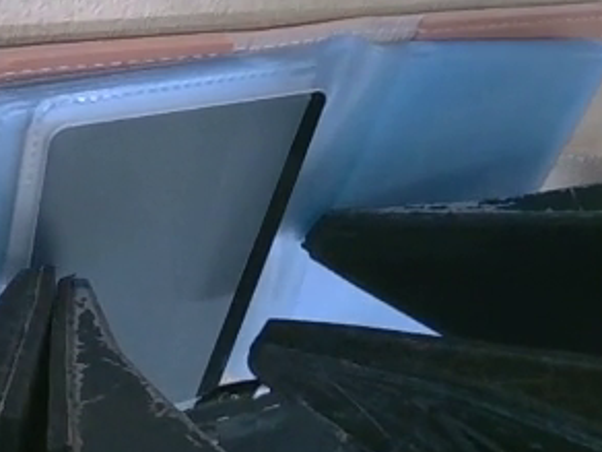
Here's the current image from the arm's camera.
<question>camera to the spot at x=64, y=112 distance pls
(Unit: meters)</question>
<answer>0.138</answer>
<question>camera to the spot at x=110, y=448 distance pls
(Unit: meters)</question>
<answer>0.077</answer>
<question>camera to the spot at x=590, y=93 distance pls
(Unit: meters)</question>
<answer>0.221</answer>
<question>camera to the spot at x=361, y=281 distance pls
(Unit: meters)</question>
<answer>0.202</answer>
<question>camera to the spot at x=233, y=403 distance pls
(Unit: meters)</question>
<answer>0.229</answer>
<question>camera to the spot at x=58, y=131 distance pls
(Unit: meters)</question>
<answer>0.139</answer>
